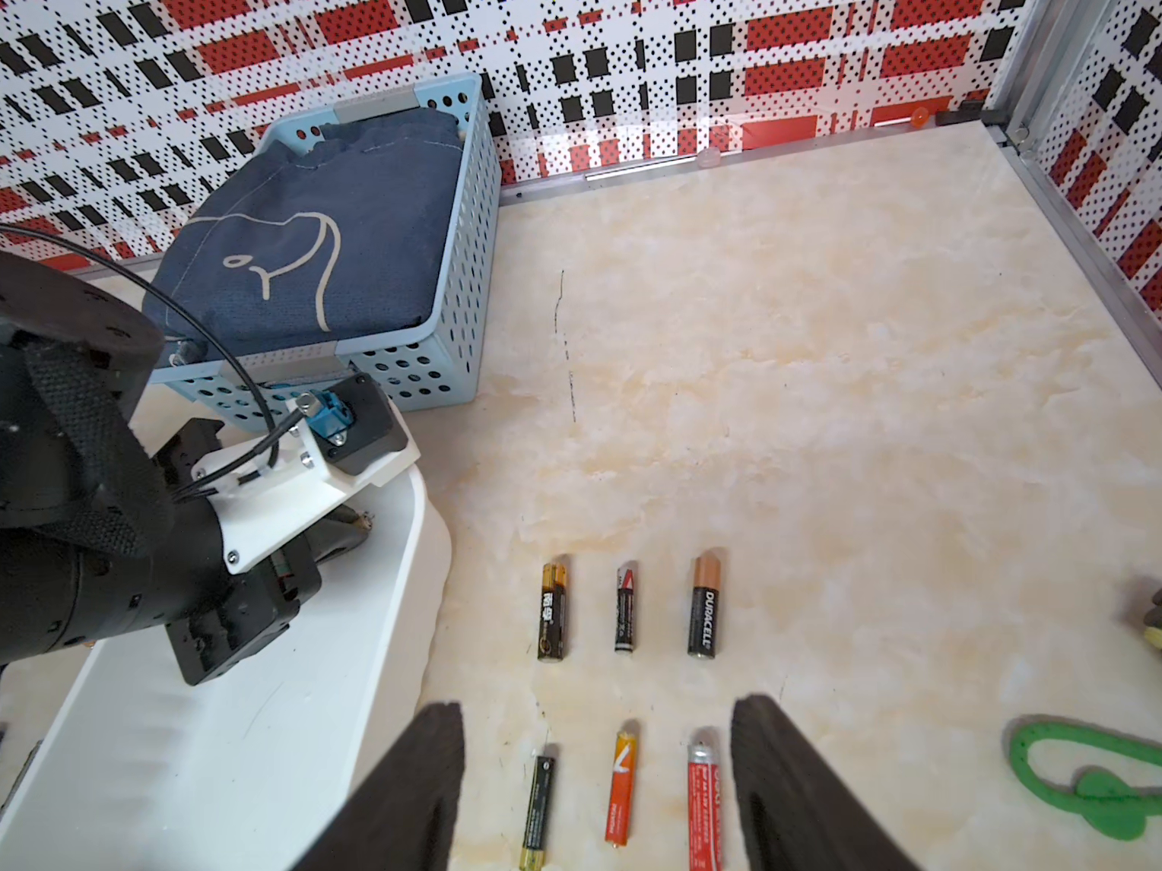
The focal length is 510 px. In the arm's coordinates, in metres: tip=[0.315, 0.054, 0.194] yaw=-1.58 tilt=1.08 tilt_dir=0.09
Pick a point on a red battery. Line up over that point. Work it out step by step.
Red battery: pixel (704, 802)
Where the gripper would land: (662, 795)
Offset right in the picture ~ 0.019 m
Offset up in the picture ~ -0.003 m
Picture right, in the arm's axes = (cos(yaw), sin(yaw)) = (cos(-1.58), sin(-1.58)) = (-0.009, -1.000)
Picture up, in the arm's axes = (-sin(yaw), cos(yaw)) = (1.000, -0.009)
Move = offset right * picture right + offset up * picture up = 0.019 * (-0.009, -1.000) + (-0.003) * (1.000, -0.009) = (-0.003, -0.019) m
Goal = tip + move = (0.315, 0.054) + (-0.003, -0.019) = (0.312, 0.035) m
Distance to move = sqrt((-0.003)**2 + (-0.019)**2) = 0.019 m
Lined up to begin with (within 0.02 m)? 0.019 < 0.02, so yes
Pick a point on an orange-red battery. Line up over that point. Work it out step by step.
Orange-red battery: pixel (623, 771)
Where the gripper would land: (662, 795)
Offset right in the picture ~ -0.017 m
Offset up in the picture ~ 0.009 m
Picture right, in the arm's axes = (cos(yaw), sin(yaw)) = (cos(-1.58), sin(-1.58)) = (-0.009, -1.000)
Picture up, in the arm's axes = (-sin(yaw), cos(yaw)) = (1.000, -0.009)
Move = offset right * picture right + offset up * picture up = -0.017 * (-0.009, -1.000) + 0.009 * (1.000, -0.009) = (0.009, 0.017) m
Goal = tip + move = (0.315, 0.054) + (0.009, 0.017) = (0.324, 0.071) m
Distance to move = sqrt(0.009**2 + 0.017**2) = 0.019 m
Lined up to begin with (within 0.02 m)? 0.019 < 0.02, so yes
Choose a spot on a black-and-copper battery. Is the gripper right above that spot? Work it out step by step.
Black-and-copper battery: pixel (552, 581)
Where the gripper would land: (662, 795)
Offset right in the picture ~ -0.055 m
Offset up in the picture ~ 0.095 m
Picture right, in the arm's axes = (cos(yaw), sin(yaw)) = (cos(-1.58), sin(-1.58)) = (-0.009, -1.000)
Picture up, in the arm's axes = (-sin(yaw), cos(yaw)) = (1.000, -0.009)
Move = offset right * picture right + offset up * picture up = -0.055 * (-0.009, -1.000) + 0.095 * (1.000, -0.009) = (0.095, 0.054) m
Goal = tip + move = (0.315, 0.054) + (0.095, 0.054) = (0.410, 0.108) m
Distance to move = sqrt(0.095**2 + 0.054**2) = 0.109 m
Lined up (within 0.02 m)? 0.109 >= 0.02, so no
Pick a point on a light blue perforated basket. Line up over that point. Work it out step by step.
Light blue perforated basket: pixel (420, 359)
Where the gripper would land: (662, 795)
Offset right in the picture ~ -0.139 m
Offset up in the picture ~ 0.224 m
Picture right, in the arm's axes = (cos(yaw), sin(yaw)) = (cos(-1.58), sin(-1.58)) = (-0.009, -1.000)
Picture up, in the arm's axes = (-sin(yaw), cos(yaw)) = (1.000, -0.009)
Move = offset right * picture right + offset up * picture up = -0.139 * (-0.009, -1.000) + 0.224 * (1.000, -0.009) = (0.225, 0.137) m
Goal = tip + move = (0.315, 0.054) + (0.225, 0.137) = (0.540, 0.191) m
Distance to move = sqrt(0.225**2 + 0.137**2) = 0.263 m
Lined up to begin with (within 0.02 m)? 0.263 >= 0.02, so no
